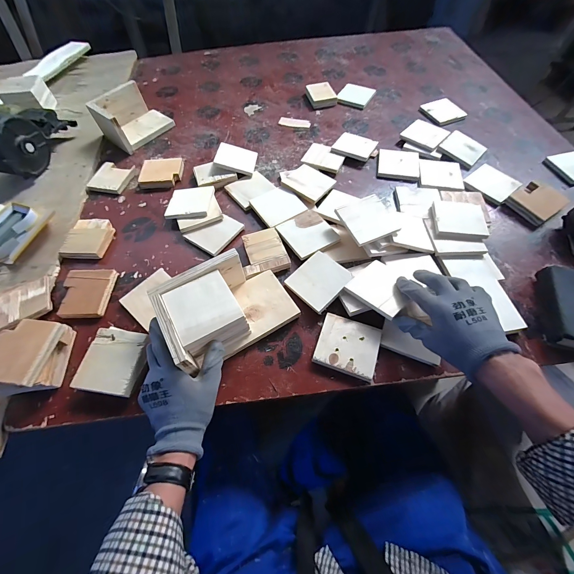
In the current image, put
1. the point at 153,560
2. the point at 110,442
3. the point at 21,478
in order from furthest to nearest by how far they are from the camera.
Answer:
the point at 110,442 > the point at 21,478 > the point at 153,560

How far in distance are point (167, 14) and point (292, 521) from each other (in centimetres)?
229.2

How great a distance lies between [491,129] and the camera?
71.8 centimetres

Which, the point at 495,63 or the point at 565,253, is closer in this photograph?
the point at 565,253

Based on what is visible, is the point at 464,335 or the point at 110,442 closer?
the point at 464,335

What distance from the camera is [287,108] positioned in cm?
77.8

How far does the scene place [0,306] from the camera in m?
0.48

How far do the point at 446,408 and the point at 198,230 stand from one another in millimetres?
778

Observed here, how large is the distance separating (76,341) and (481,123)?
102.3cm

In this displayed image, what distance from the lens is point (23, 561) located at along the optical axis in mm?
835

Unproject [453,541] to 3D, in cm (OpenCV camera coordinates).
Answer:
(24.8, 37.9, 42.6)

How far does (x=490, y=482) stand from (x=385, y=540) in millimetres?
303

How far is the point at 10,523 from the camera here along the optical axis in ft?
2.81

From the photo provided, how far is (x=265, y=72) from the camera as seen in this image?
0.88m

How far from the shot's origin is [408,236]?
518 millimetres

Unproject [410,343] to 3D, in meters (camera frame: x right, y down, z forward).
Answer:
(0.192, 0.087, 0.443)

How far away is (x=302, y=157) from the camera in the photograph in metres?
0.67

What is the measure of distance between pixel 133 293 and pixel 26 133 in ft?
1.61

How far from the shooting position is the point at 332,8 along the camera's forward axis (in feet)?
5.07

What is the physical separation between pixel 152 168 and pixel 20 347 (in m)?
0.44

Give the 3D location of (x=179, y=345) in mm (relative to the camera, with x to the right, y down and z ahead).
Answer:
(-139, 75, 360)

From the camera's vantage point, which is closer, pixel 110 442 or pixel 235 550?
pixel 235 550

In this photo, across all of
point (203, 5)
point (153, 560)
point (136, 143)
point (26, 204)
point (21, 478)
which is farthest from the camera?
point (203, 5)
